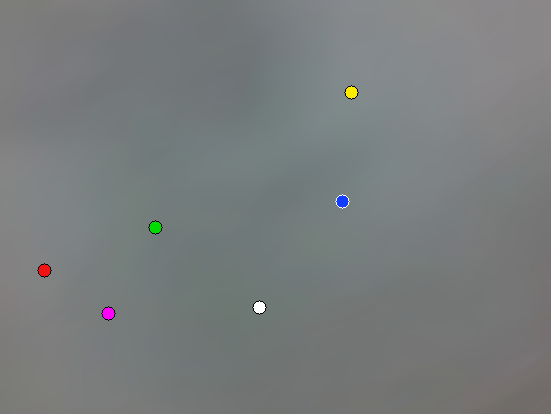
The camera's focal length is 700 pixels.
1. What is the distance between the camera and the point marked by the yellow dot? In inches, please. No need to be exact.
9
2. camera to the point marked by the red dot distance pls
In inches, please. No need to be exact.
9
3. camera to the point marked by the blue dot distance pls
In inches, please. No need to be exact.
9
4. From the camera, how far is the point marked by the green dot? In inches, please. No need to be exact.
9
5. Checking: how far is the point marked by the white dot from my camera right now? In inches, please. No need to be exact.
9
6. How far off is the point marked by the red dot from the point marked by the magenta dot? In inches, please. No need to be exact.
1
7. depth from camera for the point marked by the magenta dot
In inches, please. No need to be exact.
9
